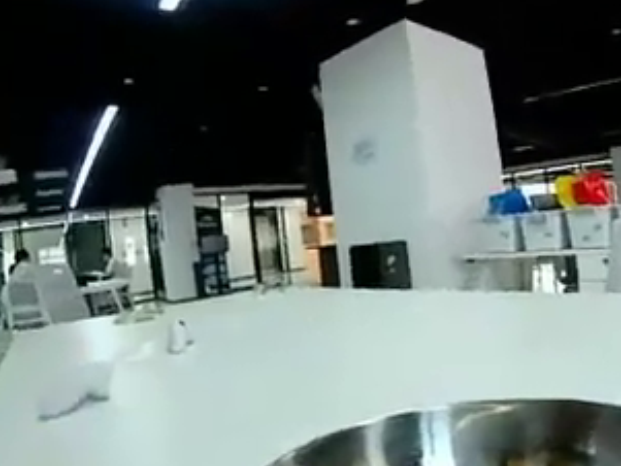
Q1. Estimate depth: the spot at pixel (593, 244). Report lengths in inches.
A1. about 78.0 inches

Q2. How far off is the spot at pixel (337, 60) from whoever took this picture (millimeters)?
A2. about 3598 millimeters

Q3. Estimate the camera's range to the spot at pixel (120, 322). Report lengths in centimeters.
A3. about 130.4 centimeters

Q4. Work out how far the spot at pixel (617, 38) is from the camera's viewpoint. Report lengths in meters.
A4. about 3.120 meters

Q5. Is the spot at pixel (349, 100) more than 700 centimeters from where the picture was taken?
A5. no

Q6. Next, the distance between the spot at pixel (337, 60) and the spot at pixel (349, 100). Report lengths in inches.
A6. about 16.8 inches

